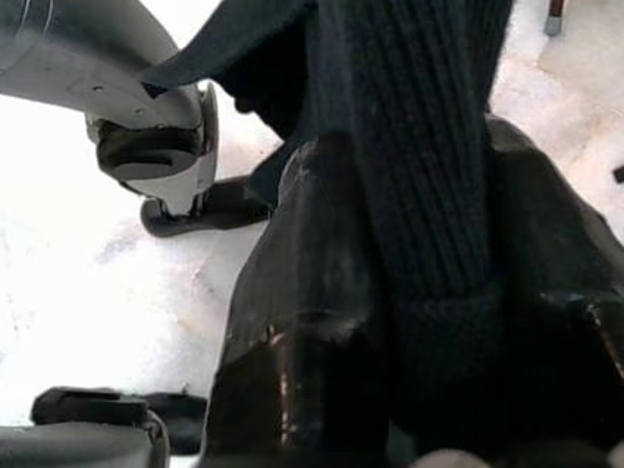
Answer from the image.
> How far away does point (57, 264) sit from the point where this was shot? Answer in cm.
79.0
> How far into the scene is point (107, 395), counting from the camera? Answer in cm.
44.0
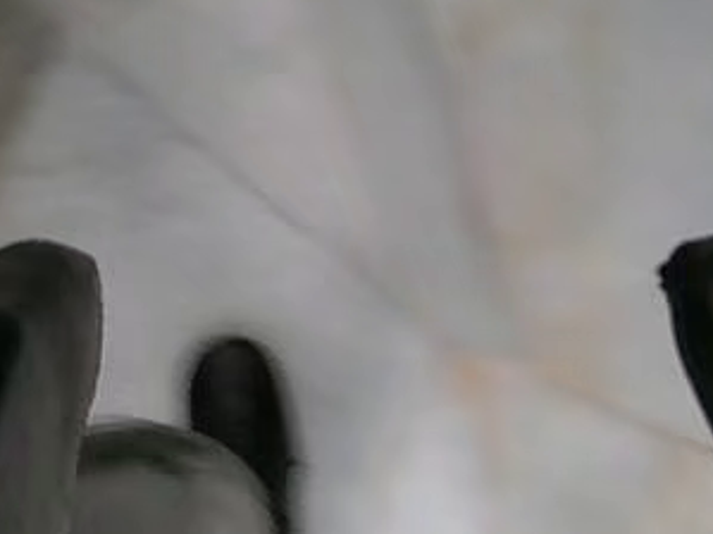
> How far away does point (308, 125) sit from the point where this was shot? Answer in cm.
62.3
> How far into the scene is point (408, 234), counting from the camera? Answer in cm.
63.2
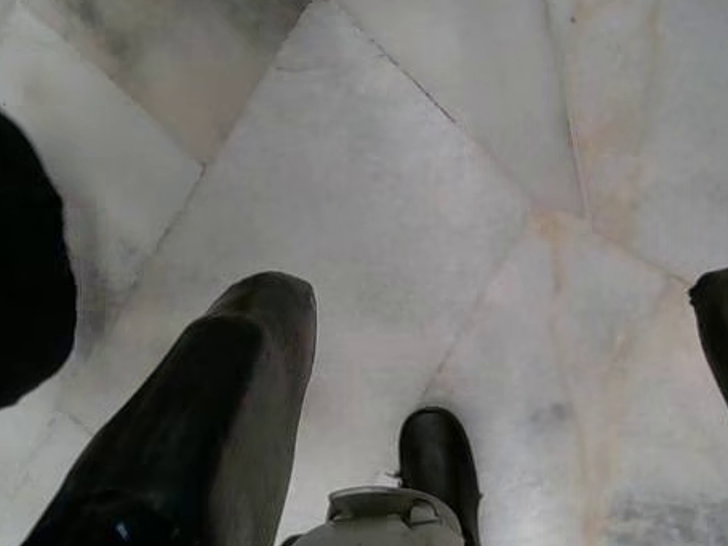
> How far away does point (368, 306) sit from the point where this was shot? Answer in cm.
64.4
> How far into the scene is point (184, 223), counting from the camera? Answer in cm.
67.6
